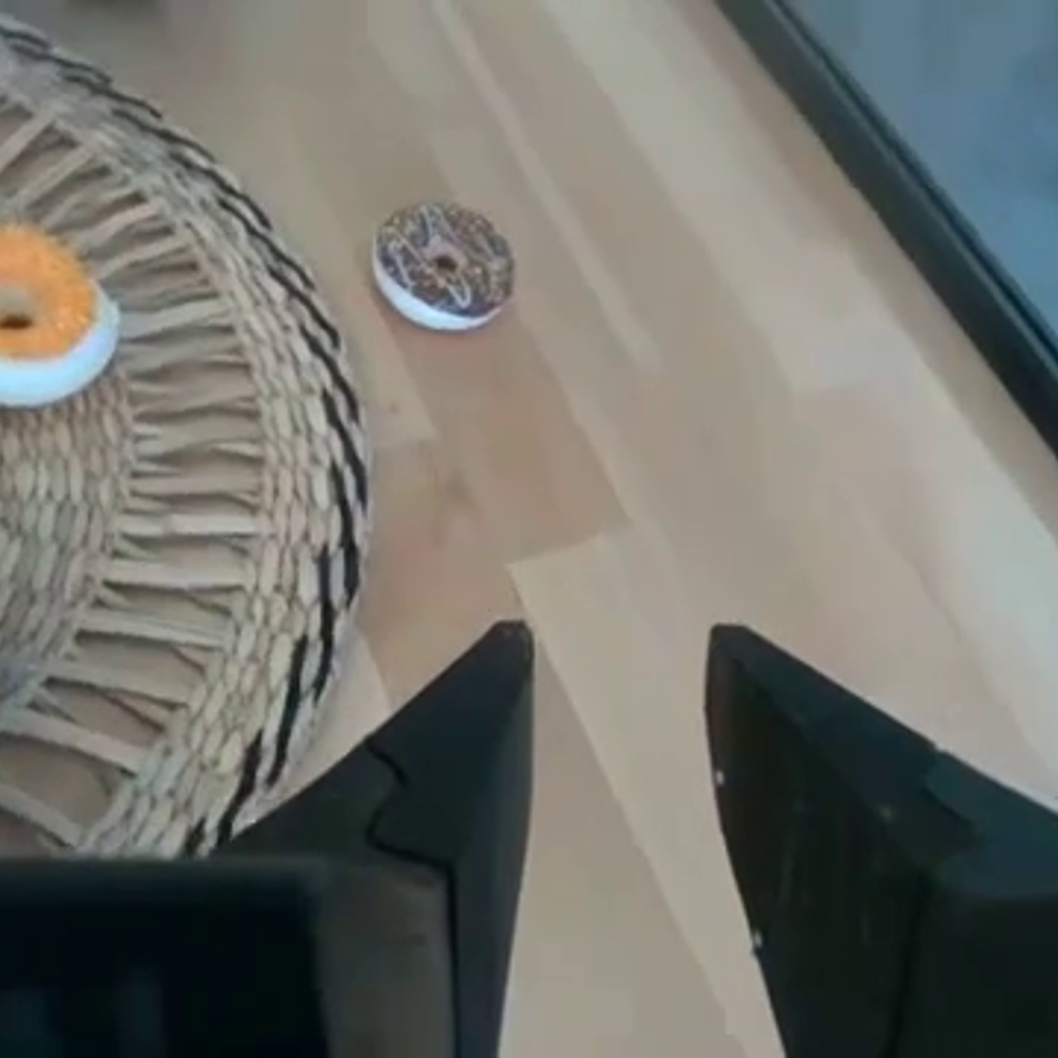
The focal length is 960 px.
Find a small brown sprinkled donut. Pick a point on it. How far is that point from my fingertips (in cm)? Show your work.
Where the fingertips would meet: at (635, 688), depth ≈ 10.9 cm
Small brown sprinkled donut: at (442, 251), depth ≈ 32.1 cm
Forward = object depth - fingertip depth = 32.1 - 10.9 = 21.2 cm
Right of the fingertips ≈ -4.4 cm
Down from the fingertips ≈ -11.0 cm
Distance = √(forward² + right² + down²) = √(21.2² + (-4.4)² + (-11.0)²) = 24.3 cm
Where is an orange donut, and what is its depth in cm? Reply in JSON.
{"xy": [4, 295], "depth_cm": 24.9}
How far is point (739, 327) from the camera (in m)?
0.365
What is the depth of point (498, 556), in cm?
28.6
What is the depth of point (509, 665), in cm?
9.4
